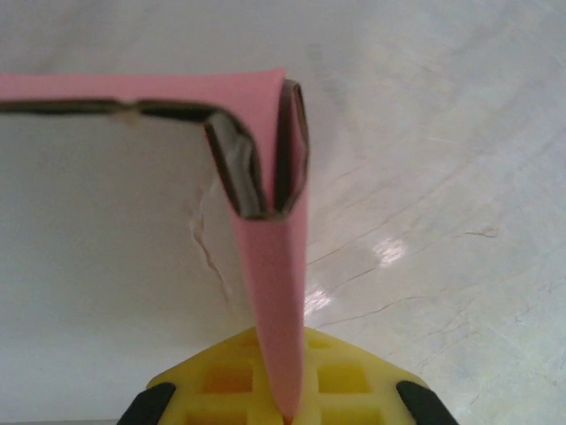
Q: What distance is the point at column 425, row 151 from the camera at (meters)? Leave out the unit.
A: 0.142
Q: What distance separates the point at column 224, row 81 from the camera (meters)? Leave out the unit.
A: 0.123
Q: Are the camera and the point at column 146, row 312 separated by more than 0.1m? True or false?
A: true
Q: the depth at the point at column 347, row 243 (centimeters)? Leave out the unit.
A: 14.6
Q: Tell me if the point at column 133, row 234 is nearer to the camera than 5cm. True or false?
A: false
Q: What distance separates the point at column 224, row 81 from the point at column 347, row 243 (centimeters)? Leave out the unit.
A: 8.0
